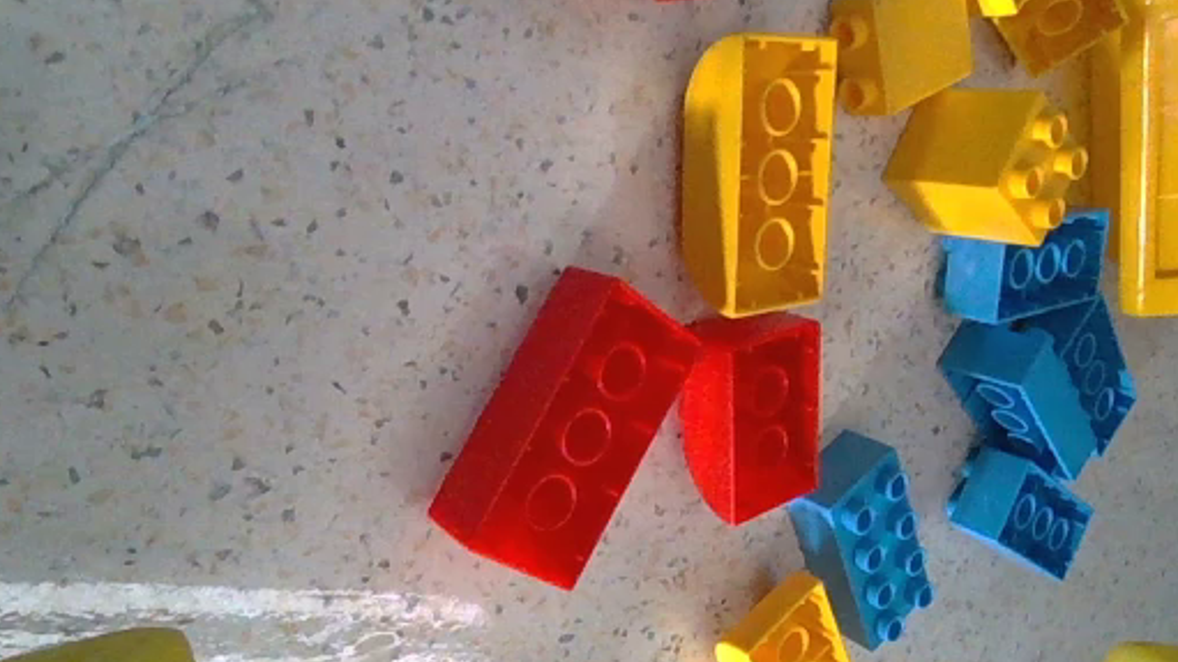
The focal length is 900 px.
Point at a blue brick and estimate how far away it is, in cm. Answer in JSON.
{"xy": [856, 522], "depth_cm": 25.8}
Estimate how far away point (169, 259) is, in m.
0.16
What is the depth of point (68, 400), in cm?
15.3
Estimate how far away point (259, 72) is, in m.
0.16
